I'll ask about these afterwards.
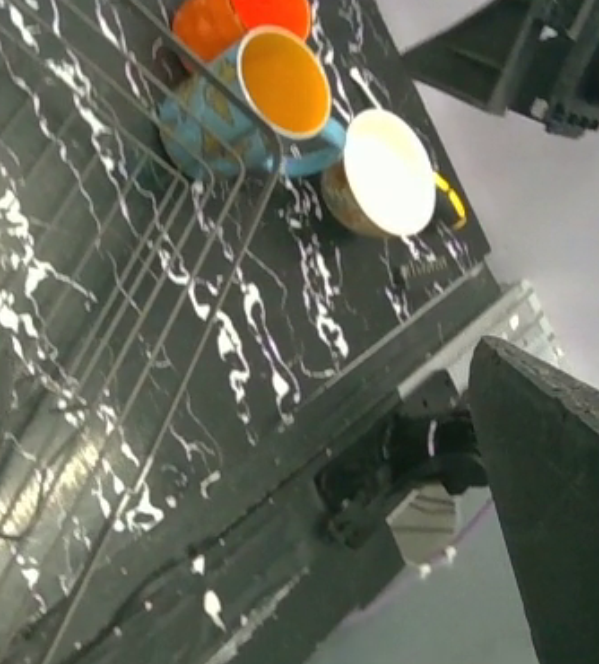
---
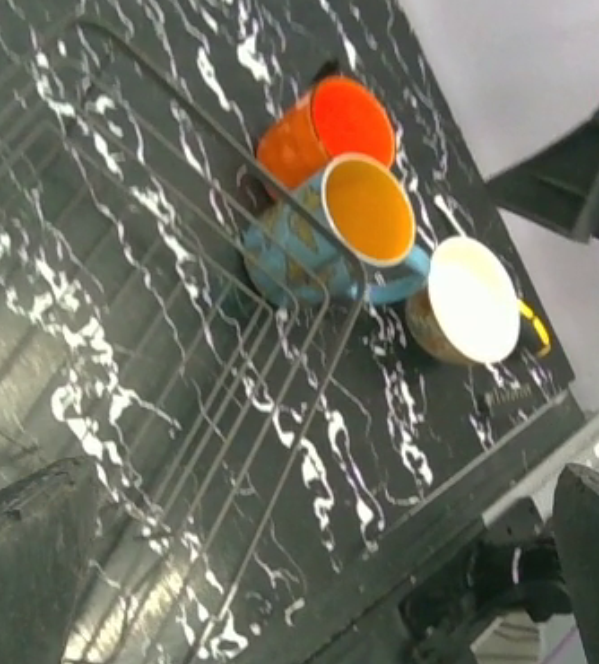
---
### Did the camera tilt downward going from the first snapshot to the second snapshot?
no

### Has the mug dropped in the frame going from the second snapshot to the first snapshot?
no

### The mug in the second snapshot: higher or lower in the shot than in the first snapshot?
lower

